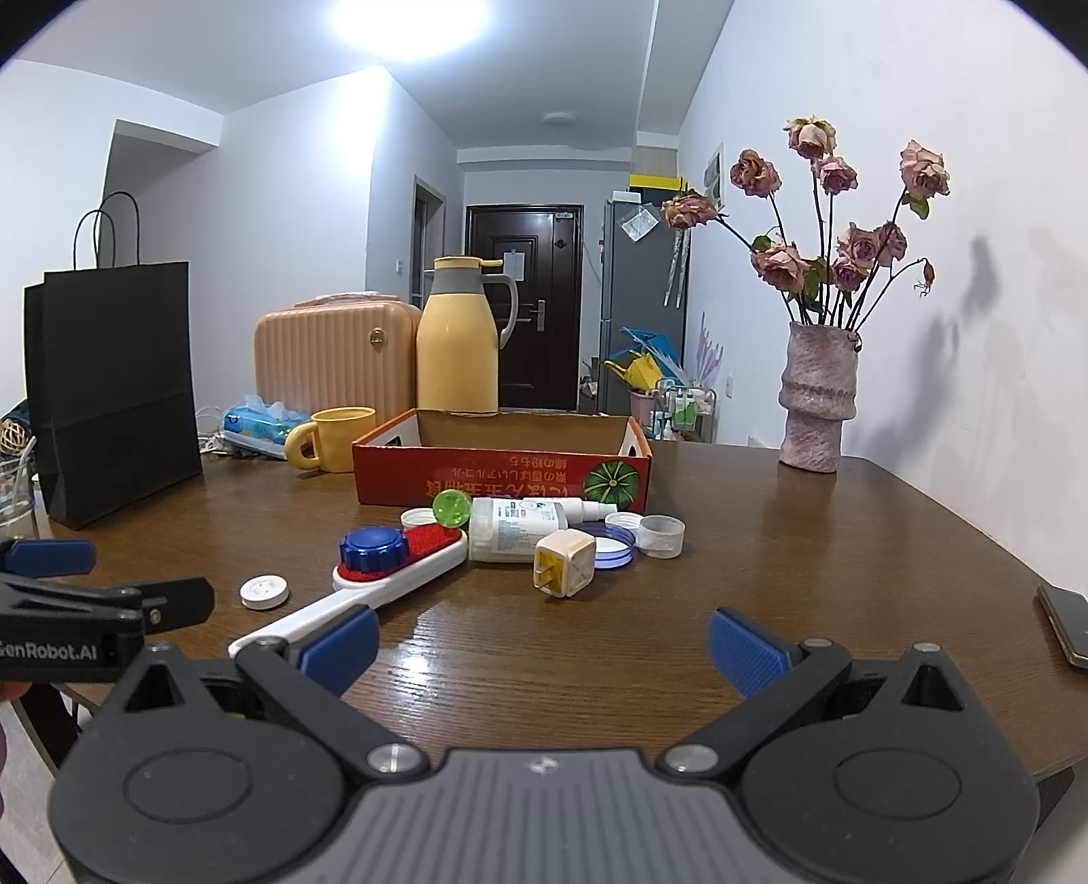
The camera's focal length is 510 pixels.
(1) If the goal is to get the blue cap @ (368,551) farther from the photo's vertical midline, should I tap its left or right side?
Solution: right
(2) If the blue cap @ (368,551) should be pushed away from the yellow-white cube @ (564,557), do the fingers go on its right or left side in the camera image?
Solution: right
